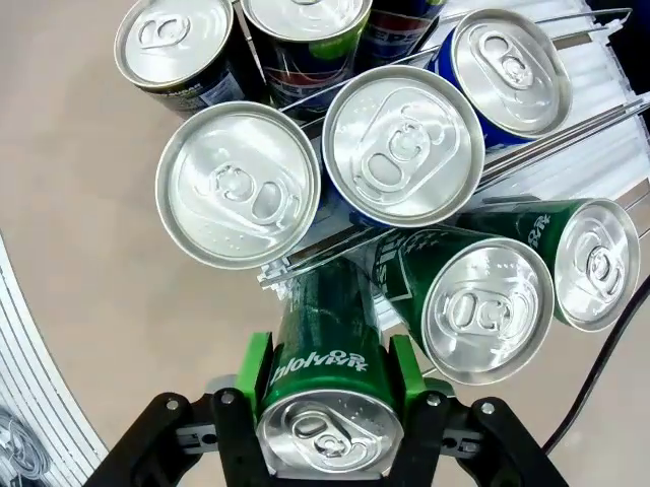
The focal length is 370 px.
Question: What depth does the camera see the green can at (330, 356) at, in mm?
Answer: Its depth is about 113 mm.

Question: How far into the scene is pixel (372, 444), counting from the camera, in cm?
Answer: Pixel (372, 444) sits about 10.1 cm away.

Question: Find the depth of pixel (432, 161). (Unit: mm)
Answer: It's about 107 mm away.

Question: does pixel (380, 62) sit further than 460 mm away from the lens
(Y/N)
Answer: N.

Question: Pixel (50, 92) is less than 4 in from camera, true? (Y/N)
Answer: N.

